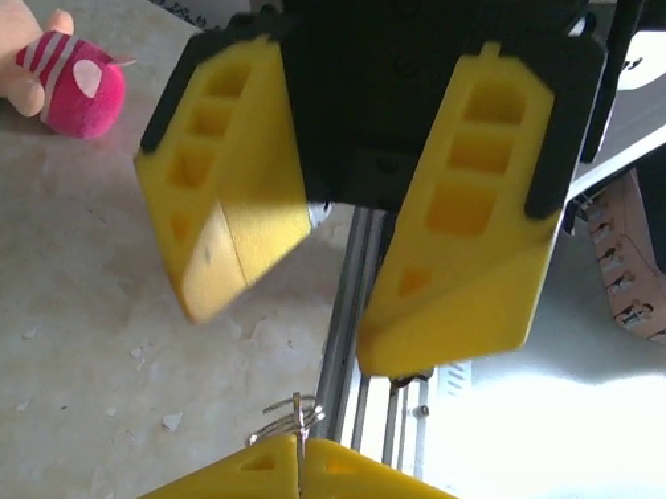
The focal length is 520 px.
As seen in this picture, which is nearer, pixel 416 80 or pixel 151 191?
pixel 151 191

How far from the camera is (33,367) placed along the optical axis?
0.332m

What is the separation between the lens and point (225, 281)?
11.6 centimetres

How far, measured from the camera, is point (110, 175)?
1.477ft

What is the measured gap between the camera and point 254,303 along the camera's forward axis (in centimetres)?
44.6

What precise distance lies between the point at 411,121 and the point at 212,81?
0.055 m

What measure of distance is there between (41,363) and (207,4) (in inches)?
20.91

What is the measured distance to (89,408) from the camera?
1.098 ft

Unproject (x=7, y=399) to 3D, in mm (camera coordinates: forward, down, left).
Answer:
(314, 96, 209)

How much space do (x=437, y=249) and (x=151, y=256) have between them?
0.374 meters

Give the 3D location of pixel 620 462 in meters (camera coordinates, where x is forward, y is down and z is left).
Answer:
(0.551, 0.223, -0.300)

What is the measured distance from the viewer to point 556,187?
0.294ft

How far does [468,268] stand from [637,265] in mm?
678

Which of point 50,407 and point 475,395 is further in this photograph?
point 475,395

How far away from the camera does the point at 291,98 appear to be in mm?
132

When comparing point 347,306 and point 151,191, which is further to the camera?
point 347,306

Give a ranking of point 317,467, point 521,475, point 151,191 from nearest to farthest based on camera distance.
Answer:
point 317,467
point 151,191
point 521,475

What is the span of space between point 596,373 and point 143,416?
0.514 metres

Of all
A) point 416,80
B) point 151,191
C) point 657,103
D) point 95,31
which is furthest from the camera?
point 95,31

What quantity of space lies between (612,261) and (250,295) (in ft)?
1.688

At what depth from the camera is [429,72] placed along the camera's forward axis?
0.134 m

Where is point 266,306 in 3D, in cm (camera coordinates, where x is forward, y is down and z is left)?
(45.1, 5.0, 5.8)

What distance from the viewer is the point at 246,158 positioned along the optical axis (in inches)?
4.55
